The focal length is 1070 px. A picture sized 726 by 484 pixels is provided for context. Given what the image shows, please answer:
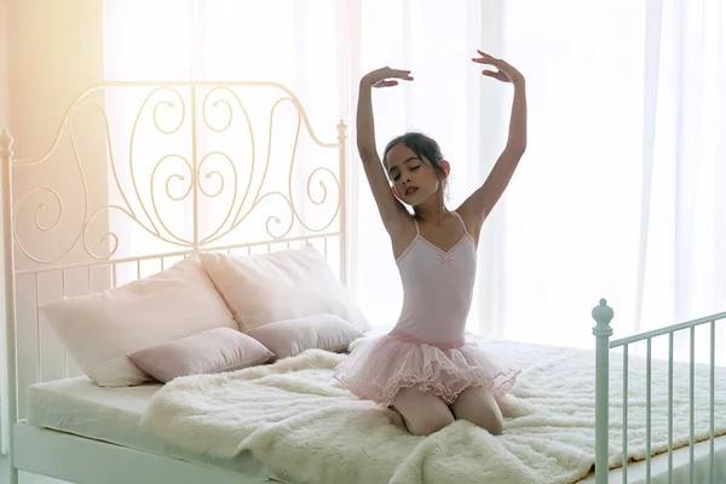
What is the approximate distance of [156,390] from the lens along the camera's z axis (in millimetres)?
2832

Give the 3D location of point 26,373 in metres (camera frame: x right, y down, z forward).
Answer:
(-1.21, 0.47, 3.86)

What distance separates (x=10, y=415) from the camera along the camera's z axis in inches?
117

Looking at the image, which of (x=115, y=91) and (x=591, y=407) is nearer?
(x=591, y=407)

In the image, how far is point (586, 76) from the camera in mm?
3682

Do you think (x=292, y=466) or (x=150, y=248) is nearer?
(x=292, y=466)

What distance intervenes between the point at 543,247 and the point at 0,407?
1.98m

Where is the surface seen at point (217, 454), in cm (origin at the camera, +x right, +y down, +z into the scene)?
(-33, 49, 246)

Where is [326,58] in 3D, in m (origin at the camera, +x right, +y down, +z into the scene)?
(-0.15, -0.74, 4.36)

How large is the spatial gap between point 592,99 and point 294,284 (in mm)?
1215

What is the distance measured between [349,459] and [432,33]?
2.22 metres

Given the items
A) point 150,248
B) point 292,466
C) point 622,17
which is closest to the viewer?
point 292,466

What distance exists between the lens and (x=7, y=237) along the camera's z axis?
298 centimetres

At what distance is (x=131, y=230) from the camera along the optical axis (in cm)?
422

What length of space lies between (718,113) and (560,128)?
1.79 ft

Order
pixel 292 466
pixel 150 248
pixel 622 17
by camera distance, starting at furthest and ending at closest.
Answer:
pixel 150 248 → pixel 622 17 → pixel 292 466

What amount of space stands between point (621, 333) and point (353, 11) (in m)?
1.64

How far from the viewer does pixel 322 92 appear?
14.4 feet

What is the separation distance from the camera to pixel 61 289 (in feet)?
13.0

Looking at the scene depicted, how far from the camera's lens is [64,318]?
2922 mm

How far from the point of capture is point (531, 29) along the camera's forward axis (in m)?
3.78

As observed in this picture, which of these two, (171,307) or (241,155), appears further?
(241,155)

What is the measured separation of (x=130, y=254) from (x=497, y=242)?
1438mm
